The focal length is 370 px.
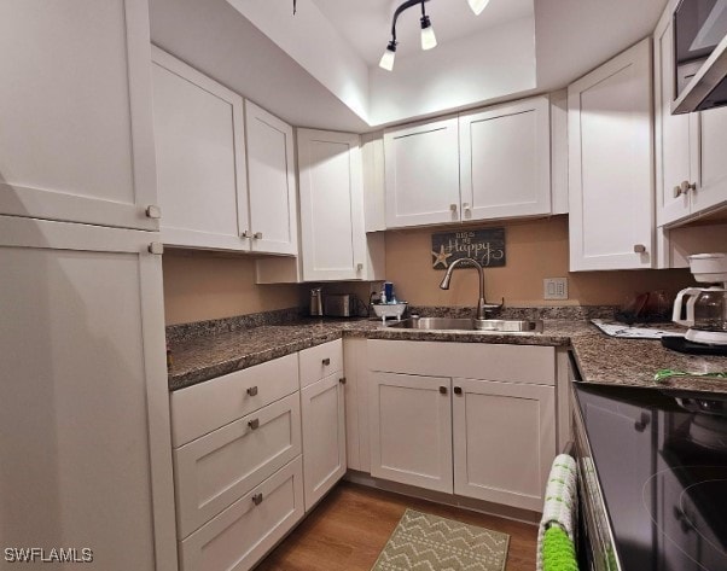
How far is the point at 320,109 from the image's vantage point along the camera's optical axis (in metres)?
1.95

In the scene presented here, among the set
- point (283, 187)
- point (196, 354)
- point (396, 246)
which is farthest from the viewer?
point (396, 246)

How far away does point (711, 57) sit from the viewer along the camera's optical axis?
0.63m

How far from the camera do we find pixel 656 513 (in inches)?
16.7

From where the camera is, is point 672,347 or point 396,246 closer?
point 672,347

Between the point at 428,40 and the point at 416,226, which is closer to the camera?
the point at 428,40

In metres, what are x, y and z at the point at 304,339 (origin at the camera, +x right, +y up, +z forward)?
(-0.27, -0.25, 1.69)

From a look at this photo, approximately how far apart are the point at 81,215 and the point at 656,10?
1914mm

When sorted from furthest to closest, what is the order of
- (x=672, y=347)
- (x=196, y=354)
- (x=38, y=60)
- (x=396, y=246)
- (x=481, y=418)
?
(x=396, y=246) > (x=481, y=418) > (x=196, y=354) > (x=672, y=347) > (x=38, y=60)

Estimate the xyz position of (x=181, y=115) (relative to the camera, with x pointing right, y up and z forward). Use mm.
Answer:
(-712, 667, 1452)

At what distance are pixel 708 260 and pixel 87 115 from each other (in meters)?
1.78

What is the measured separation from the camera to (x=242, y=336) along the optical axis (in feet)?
6.02

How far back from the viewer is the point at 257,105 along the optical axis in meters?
1.86

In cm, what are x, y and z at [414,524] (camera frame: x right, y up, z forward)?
(24, -110, 170)

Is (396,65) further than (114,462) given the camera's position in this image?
Yes

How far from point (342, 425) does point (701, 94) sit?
185 cm

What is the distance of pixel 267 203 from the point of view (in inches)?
75.5

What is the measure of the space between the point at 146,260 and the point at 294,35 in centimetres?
113

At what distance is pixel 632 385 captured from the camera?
2.84ft

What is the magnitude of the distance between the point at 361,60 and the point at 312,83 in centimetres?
61

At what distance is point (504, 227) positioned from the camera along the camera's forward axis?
2240 millimetres

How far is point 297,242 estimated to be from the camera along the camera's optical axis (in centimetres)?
212

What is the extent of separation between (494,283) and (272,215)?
1372 mm
